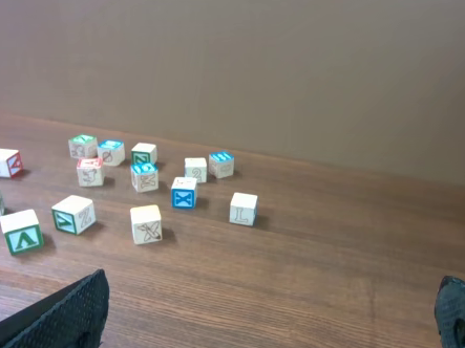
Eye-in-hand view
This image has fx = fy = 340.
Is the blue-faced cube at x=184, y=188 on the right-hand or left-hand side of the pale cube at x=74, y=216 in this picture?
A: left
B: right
B
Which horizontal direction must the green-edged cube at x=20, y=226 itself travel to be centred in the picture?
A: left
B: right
B
